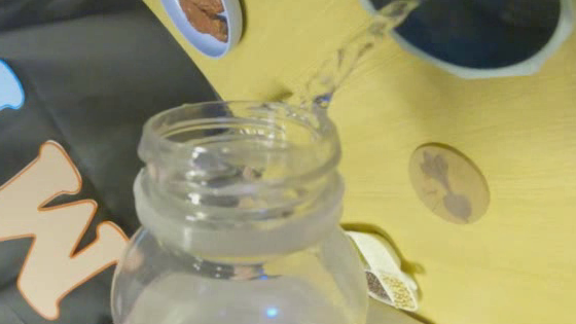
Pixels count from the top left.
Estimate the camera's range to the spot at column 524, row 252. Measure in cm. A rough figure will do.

Roughly 23 cm.

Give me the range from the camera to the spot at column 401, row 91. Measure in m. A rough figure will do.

0.27 m or so.

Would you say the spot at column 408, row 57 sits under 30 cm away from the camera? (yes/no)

yes

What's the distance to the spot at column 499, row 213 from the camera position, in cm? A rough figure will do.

Maybe 24 cm.

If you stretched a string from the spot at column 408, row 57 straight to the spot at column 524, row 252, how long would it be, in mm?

208 mm

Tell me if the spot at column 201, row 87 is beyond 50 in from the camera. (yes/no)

no

